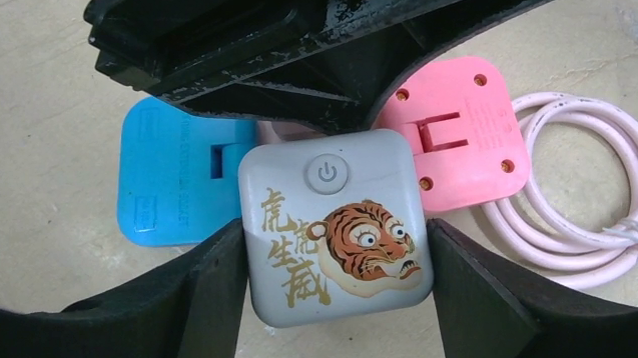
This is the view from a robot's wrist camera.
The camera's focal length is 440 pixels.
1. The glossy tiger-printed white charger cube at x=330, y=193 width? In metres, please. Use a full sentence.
A grasp on the glossy tiger-printed white charger cube at x=330, y=193 requires a jaw opening of about 0.054 metres.
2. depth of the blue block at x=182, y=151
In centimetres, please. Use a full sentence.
Measured from the camera, the blue block at x=182, y=151 is 17.9 centimetres away.
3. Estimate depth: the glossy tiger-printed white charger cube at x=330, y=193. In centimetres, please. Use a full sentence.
Looking through the camera, the glossy tiger-printed white charger cube at x=330, y=193 is about 13.3 centimetres away.
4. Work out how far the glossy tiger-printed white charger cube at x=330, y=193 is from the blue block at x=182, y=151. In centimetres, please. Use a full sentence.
The vector from the glossy tiger-printed white charger cube at x=330, y=193 to the blue block at x=182, y=151 has a length of 7.8 centimetres.
